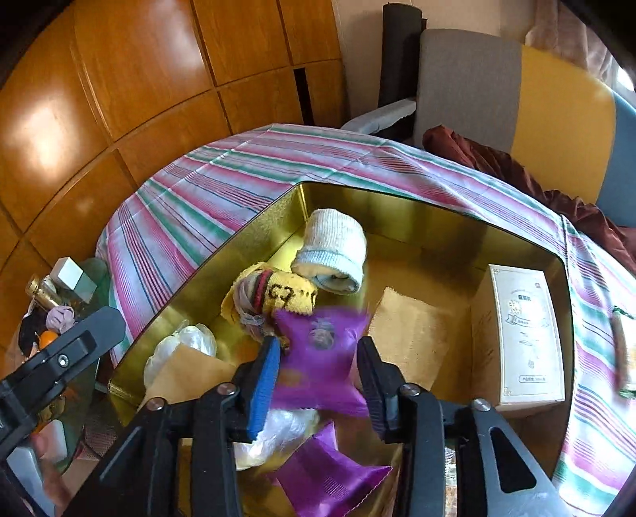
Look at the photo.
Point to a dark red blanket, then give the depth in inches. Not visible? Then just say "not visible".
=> column 497, row 159, 14 inches
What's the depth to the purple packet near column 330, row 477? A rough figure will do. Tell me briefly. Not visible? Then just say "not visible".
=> It's 3 inches away.
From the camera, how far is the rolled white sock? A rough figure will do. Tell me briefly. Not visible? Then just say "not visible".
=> Its depth is about 7 inches.
